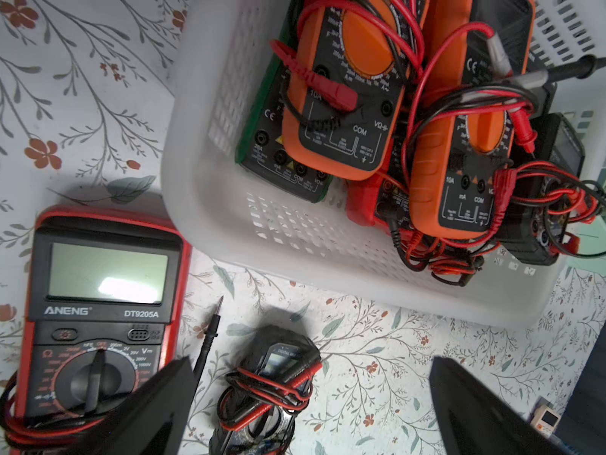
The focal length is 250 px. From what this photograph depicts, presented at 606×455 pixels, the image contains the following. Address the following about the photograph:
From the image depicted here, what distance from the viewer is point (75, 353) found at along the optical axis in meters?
0.166

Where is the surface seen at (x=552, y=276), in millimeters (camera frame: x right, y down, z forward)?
(245, 45, 245)

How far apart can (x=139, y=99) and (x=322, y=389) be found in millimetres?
315

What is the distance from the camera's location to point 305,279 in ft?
0.454

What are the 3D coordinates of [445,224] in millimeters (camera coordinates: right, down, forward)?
(102, -2, 180)

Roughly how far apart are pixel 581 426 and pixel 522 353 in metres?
0.356

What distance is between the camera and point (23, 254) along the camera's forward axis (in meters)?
0.175

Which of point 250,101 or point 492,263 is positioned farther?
point 492,263

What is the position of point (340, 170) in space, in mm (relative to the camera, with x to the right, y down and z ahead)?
(26, -37, 176)

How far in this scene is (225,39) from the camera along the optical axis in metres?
0.106

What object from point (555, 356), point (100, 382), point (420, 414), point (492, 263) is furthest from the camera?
point (555, 356)

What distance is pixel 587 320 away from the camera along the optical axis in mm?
534

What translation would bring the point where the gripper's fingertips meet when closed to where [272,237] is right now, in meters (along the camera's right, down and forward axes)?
(-0.019, -0.045, 0.047)

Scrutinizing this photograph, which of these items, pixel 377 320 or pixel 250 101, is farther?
pixel 377 320

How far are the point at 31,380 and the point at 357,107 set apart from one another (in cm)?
26.0

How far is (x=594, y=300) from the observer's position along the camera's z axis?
532mm

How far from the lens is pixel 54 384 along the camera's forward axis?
0.165 metres

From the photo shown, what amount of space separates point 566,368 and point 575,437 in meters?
0.190

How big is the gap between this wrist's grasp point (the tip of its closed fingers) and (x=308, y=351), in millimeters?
156

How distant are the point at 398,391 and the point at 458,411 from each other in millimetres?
320

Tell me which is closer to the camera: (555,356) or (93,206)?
(93,206)

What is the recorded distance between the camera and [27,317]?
0.156 metres

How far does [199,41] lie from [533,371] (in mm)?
699

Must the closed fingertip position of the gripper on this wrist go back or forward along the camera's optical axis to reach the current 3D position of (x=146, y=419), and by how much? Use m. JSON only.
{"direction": "back", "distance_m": 0.021}

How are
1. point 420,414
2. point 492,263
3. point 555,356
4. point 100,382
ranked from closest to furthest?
1. point 100,382
2. point 492,263
3. point 420,414
4. point 555,356

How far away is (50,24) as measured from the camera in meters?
0.159

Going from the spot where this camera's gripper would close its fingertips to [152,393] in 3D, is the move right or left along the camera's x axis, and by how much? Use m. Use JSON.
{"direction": "left", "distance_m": 0.047}
